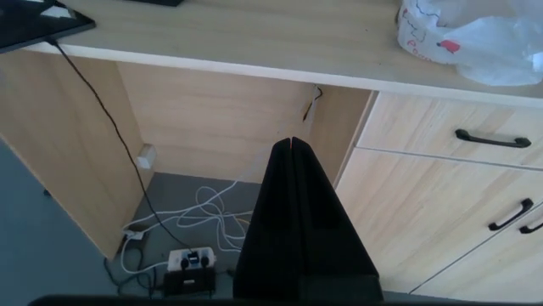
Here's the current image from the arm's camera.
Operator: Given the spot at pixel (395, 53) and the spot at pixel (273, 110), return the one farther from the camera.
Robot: I'd go with the spot at pixel (273, 110).
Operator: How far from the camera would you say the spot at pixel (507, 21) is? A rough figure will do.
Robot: Its depth is about 37 centimetres.
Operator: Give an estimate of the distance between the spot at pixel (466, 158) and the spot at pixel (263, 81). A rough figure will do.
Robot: They're about 65 centimetres apart.
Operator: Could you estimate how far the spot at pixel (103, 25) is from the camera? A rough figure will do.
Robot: About 48 centimetres from the camera.
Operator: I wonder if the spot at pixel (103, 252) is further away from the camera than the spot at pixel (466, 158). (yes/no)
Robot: yes
